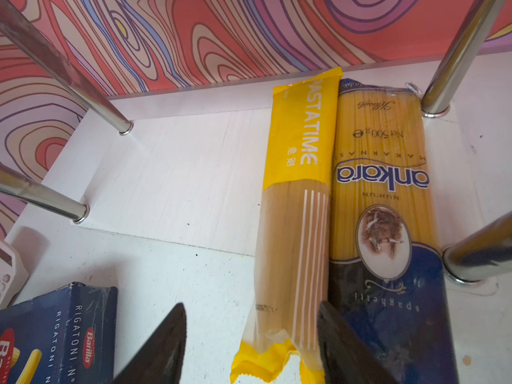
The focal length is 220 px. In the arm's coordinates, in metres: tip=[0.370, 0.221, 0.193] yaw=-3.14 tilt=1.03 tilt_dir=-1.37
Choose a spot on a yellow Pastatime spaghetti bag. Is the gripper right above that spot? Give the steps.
Yellow Pastatime spaghetti bag: pixel (291, 266)
Where the gripper would land: (277, 318)
Offset right in the image: about 0.013 m
Offset up in the image: about 0.033 m
Image right, in the arm's axes = (cos(yaw), sin(yaw)) = (cos(-3.14), sin(-3.14)) = (-1.000, -0.002)
Image up, in the arm's axes = (-sin(yaw), cos(yaw)) = (0.002, -1.000)
Move = offset right * image right + offset up * image up = 0.013 * (-1.000, -0.002) + 0.033 * (0.002, -1.000) = (-0.013, -0.033) m
New position = tip + move = (0.370, 0.221) + (-0.013, -0.033) = (0.357, 0.188) m
Length of the move = sqrt((-0.013)^2 + (-0.033)^2) = 0.035 m
Lined up (within 0.02 m)? 0.035 >= 0.02, so no
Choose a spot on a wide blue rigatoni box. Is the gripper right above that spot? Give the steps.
Wide blue rigatoni box: pixel (45, 340)
Where the gripper would land: (277, 318)
Offset right in the image: about -0.284 m
Offset up in the image: about -0.017 m
Image right, in the arm's axes = (cos(yaw), sin(yaw)) = (cos(-3.14), sin(-3.14)) = (-1.000, -0.002)
Image up, in the arm's axes = (-sin(yaw), cos(yaw)) = (0.002, -1.000)
Move = offset right * image right + offset up * image up = -0.284 * (-1.000, -0.002) + (-0.017) * (0.002, -1.000) = (0.284, 0.018) m
New position = tip + move = (0.370, 0.221) + (0.284, 0.018) = (0.654, 0.239) m
Length of the move = sqrt(0.284^2 + 0.018^2) = 0.285 m
Lined up (within 0.02 m)? 0.285 >= 0.02, so no
